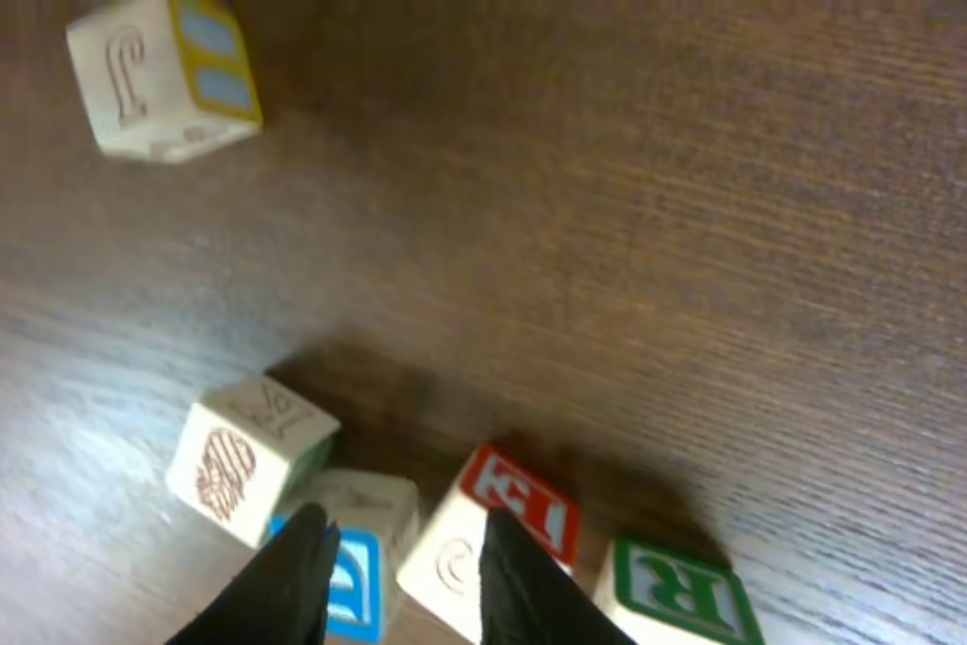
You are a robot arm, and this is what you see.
Forward distance along the tool axis, fingertips to the pale pineapple-marked cube @ (253, 448)? Tell me briefly.
Approximately 4.6 centimeters.
Measure the sideways offset of the pale pineapple-marked cube @ (253, 448) from the jaws. Tell me briefly.
I'd say 3.7 centimeters left.
